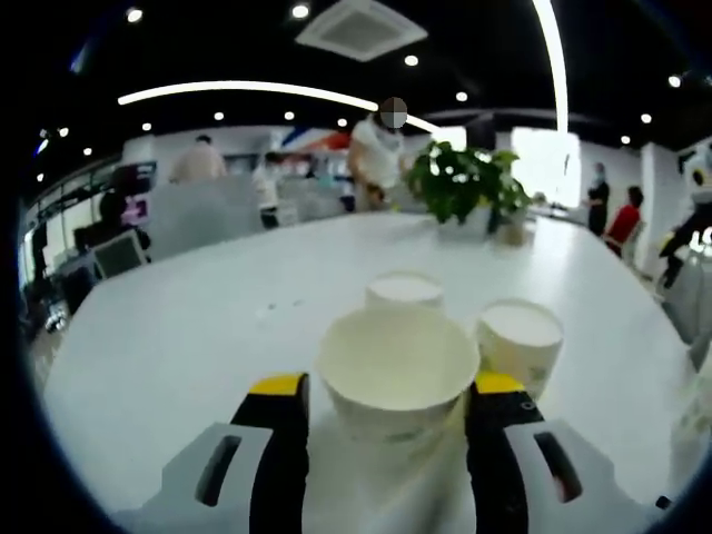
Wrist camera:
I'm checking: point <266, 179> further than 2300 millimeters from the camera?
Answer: yep
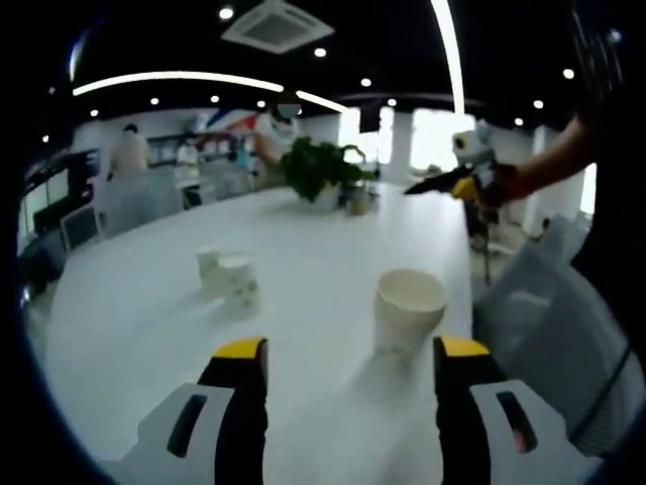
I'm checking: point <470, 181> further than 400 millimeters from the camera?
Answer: nope
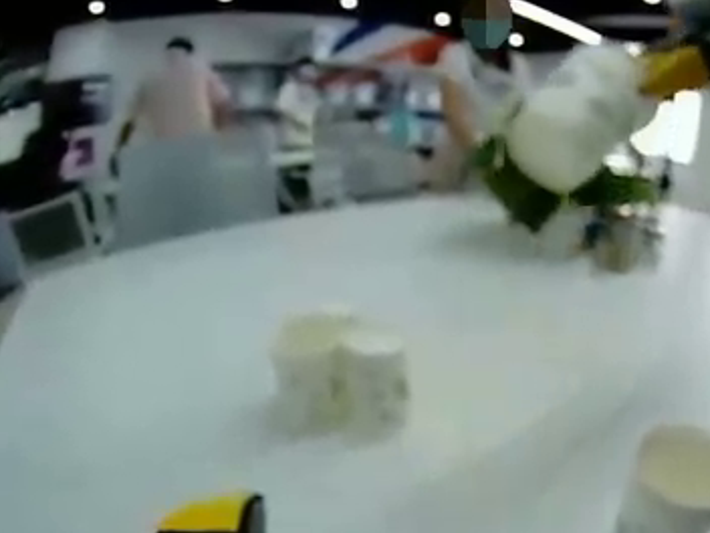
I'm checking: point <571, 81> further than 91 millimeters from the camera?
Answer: yep
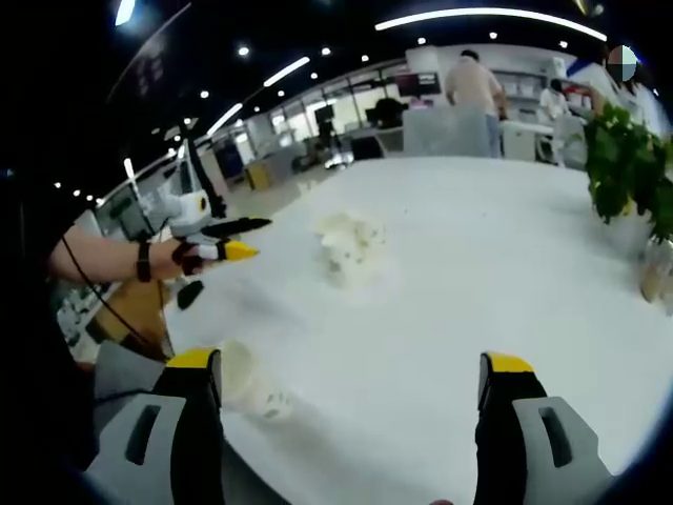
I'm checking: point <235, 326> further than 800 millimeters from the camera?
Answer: nope
